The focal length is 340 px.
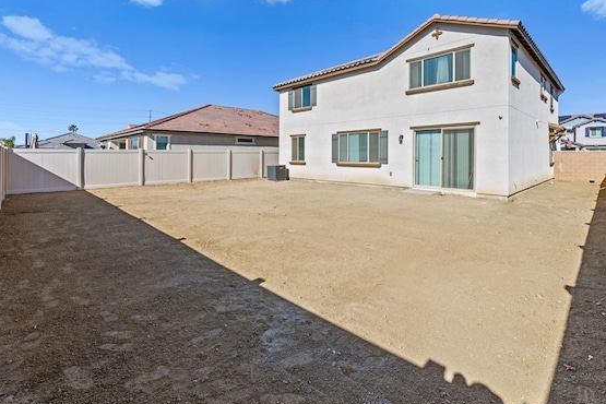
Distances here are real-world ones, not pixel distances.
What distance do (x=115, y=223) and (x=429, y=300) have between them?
6.76m

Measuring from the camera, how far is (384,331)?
2.94 m

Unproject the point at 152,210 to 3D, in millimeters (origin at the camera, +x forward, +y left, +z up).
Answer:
(9304, 4096, -219)

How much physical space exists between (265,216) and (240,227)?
1.28 metres

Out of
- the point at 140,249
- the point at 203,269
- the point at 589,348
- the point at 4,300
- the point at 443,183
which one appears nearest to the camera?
the point at 589,348

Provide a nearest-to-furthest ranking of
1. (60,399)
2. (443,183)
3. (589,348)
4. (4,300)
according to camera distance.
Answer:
(60,399) < (589,348) < (4,300) < (443,183)

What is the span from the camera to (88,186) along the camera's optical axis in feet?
47.3

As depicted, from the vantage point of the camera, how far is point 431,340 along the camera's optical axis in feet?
9.17

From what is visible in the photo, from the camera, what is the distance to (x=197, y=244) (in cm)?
579

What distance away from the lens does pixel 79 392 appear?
2.12 m

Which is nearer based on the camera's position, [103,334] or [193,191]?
[103,334]

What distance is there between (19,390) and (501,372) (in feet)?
10.3

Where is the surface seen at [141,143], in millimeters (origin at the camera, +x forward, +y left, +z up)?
(21497, 10183, 3691)

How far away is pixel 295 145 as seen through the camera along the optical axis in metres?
18.4

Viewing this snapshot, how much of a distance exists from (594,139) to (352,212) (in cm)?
4814

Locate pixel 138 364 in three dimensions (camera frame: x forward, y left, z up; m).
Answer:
(2.43, 1.16, -1.14)

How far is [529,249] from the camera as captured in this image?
532 cm

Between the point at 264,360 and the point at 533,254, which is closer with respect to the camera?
the point at 264,360

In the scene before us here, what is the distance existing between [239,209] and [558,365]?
7937 millimetres

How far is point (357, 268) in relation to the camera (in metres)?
4.56

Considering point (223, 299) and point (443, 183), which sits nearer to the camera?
point (223, 299)

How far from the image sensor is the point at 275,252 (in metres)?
5.27

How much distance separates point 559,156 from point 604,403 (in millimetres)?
19735
